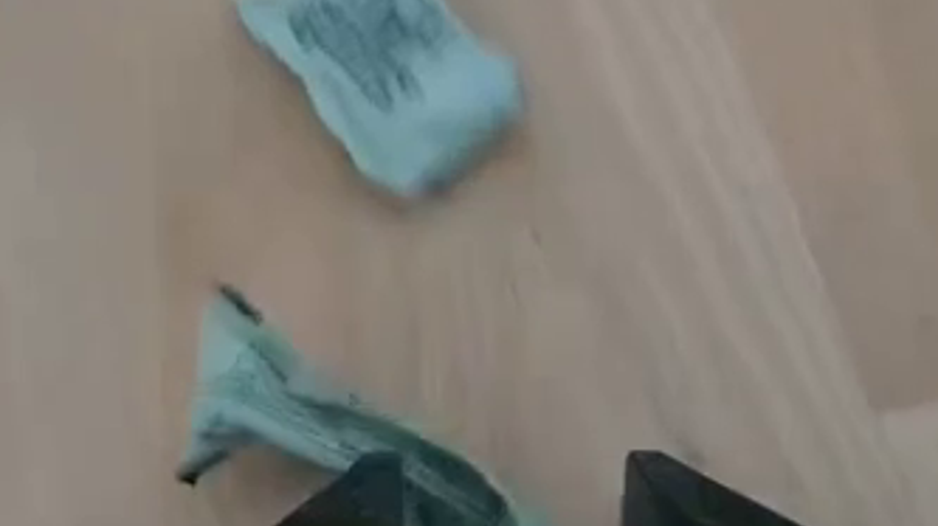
<question>Sideways adjustment for the crumpled sachet at x=308, y=428?</question>
<answer>2.5 centimetres to the left</answer>
<question>Along the approach axis only, how far from the fingertips to the crumpled sachet at x=308, y=428?</question>
<answer>1.0 centimetres</answer>
